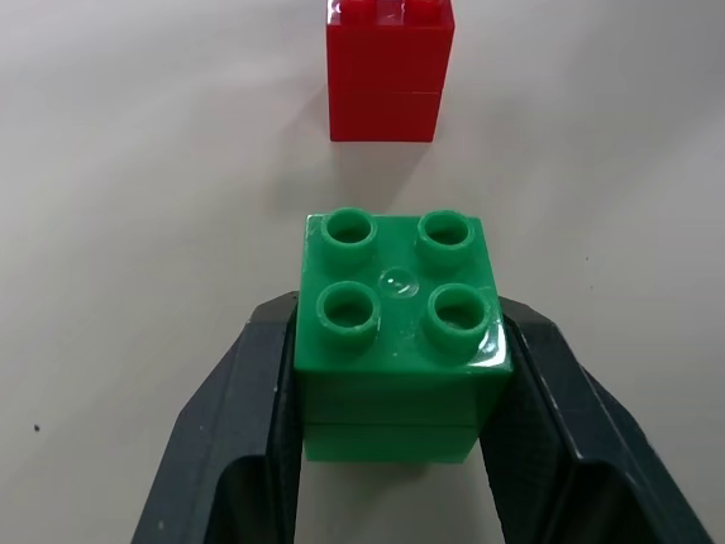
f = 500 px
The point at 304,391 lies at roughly 7.5 cm from the camera.
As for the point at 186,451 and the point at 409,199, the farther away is the point at 409,199.
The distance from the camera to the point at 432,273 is 8.2 cm.
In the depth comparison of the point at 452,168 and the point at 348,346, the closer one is the point at 348,346.
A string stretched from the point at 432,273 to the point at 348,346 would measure 2.0 cm.
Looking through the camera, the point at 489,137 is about 15.7 cm away.
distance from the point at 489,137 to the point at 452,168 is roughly 1.8 cm
